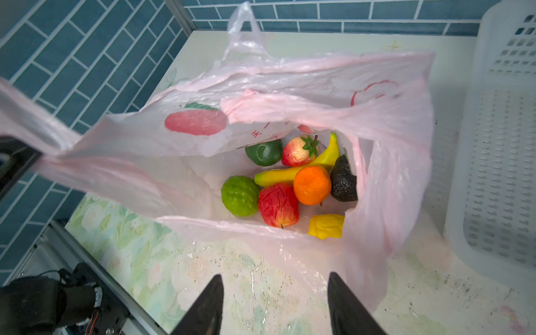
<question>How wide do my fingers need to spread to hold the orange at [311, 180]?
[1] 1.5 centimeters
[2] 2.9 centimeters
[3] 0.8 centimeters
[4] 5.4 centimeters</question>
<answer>[4]</answer>
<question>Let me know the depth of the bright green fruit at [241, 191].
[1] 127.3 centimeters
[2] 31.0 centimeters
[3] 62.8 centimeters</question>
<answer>[2]</answer>
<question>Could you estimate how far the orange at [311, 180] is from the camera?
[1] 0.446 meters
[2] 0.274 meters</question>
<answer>[2]</answer>
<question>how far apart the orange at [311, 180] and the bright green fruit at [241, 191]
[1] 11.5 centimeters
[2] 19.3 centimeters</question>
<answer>[1]</answer>
